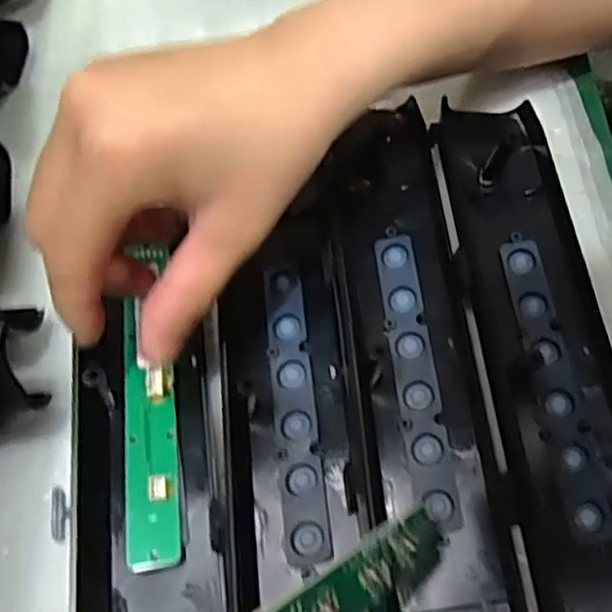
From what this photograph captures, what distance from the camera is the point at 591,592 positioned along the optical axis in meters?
0.248

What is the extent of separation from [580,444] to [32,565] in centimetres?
21.7

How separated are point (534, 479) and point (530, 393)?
1.34 inches

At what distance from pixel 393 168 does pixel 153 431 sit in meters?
0.155

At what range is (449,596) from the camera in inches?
10.03

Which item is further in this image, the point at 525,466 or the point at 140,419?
the point at 140,419

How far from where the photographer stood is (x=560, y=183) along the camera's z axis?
31.5cm

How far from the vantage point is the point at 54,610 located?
282 millimetres

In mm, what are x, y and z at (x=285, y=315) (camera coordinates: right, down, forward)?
(-8, 4, 309)

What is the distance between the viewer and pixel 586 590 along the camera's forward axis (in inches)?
9.78

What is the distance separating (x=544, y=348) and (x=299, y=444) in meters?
0.109

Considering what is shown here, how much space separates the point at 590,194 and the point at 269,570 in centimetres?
21.6

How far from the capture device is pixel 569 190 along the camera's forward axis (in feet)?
1.034

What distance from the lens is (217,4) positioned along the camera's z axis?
40.2 centimetres

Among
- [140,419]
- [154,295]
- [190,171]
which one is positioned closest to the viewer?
[190,171]

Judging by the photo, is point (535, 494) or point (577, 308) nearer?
point (535, 494)

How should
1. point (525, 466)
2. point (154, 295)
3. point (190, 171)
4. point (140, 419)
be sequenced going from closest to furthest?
point (190, 171), point (154, 295), point (525, 466), point (140, 419)

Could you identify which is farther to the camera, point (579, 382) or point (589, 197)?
point (589, 197)

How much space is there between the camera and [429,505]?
0.266m

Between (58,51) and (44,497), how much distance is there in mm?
244

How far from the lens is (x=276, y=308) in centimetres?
31.2

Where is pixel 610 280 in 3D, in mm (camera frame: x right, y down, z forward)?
(137, -11, 295)

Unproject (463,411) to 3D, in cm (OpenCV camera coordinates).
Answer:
(6.4, 4.2, 27.8)
